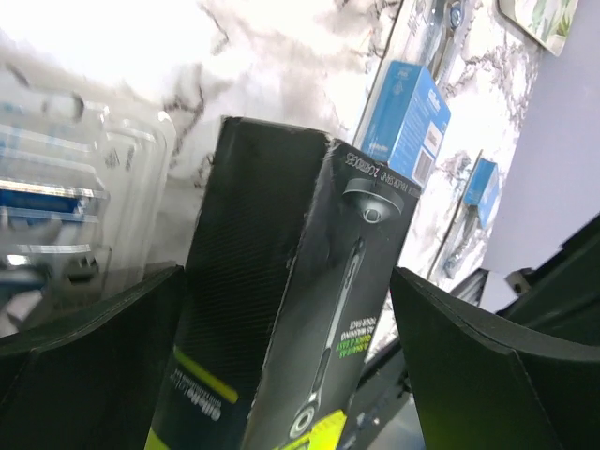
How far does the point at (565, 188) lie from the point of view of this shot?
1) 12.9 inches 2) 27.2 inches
2
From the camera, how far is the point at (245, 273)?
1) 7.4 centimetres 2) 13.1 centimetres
2
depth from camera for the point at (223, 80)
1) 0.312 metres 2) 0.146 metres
2
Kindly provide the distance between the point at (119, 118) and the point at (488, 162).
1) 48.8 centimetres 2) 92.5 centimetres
1
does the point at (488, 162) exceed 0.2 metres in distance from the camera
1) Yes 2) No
1
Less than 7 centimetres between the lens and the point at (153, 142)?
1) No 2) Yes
1
